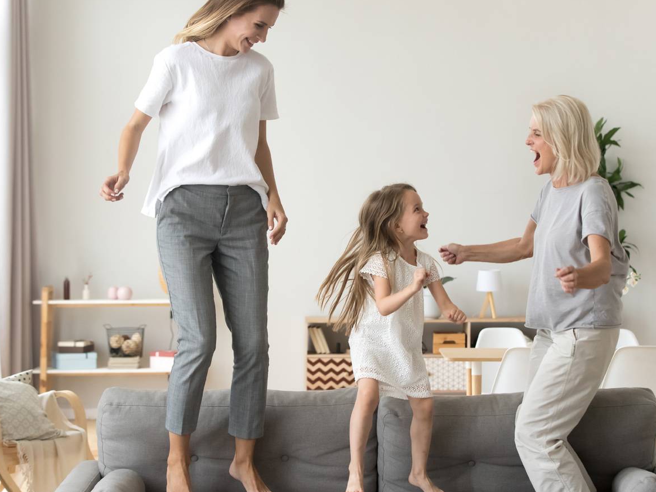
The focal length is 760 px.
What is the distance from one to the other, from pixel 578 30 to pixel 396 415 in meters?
4.29

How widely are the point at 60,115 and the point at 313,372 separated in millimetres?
2604

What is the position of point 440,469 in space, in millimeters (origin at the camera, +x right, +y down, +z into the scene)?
(343, 680, 2321)

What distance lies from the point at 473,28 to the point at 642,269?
7.22ft

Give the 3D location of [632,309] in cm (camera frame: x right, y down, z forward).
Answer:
(227, 48, 564)

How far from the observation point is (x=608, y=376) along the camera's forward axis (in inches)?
139

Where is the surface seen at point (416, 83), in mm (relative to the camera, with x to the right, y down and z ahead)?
(661, -1217, 5673)

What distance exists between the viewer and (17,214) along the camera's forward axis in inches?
206

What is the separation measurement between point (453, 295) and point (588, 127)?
3481mm

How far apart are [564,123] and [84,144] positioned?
164 inches

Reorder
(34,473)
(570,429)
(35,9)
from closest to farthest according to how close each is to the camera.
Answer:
(570,429) → (34,473) → (35,9)

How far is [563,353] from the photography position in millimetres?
2117

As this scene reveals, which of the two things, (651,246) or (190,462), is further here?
(651,246)

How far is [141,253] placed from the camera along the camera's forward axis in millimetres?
5606

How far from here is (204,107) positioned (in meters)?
2.26

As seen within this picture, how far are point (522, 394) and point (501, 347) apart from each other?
79.4 inches

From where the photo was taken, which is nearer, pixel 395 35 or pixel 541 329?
pixel 541 329

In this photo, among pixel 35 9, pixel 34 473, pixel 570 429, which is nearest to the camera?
pixel 570 429

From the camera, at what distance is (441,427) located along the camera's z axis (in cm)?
233

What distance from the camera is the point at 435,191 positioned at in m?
5.69

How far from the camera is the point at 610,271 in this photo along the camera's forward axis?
2.05 meters

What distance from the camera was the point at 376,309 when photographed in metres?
2.50

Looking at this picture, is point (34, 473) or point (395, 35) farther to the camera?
point (395, 35)
